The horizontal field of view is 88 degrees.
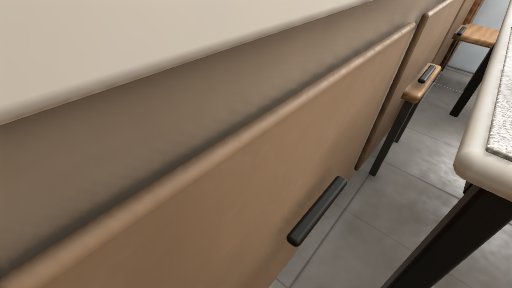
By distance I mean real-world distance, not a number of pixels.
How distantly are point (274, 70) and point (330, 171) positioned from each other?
42.7cm

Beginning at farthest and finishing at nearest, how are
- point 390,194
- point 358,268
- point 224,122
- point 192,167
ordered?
point 390,194
point 358,268
point 224,122
point 192,167

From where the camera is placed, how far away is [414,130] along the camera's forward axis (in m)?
1.72

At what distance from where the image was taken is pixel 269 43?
25.3 centimetres

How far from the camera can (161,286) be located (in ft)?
0.84

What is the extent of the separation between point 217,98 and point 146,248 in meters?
0.13

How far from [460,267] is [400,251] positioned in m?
0.22

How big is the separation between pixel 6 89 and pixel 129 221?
125 mm

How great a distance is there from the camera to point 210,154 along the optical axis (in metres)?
0.23

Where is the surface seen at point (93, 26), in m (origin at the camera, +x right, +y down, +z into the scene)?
(-0.053, -0.038, 0.087)

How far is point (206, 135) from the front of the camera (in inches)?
9.55

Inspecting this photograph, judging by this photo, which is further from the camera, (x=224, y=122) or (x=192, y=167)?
(x=224, y=122)

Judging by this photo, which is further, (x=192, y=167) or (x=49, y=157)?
(x=192, y=167)

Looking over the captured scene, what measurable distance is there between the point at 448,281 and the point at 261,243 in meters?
0.93

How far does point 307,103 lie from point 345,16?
0.14 meters

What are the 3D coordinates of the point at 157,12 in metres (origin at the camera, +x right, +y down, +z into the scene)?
(-0.038, -0.050, 0.102)

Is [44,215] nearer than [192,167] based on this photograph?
Yes

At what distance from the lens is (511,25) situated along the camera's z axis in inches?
34.13

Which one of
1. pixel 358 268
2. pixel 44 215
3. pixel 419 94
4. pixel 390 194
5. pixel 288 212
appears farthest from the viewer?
pixel 390 194

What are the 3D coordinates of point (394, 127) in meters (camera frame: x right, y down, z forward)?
(0.612, -0.073, 1.174)

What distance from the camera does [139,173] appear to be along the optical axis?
0.657 feet

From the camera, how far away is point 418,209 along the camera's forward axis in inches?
48.14

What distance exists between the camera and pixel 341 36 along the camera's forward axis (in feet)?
1.25
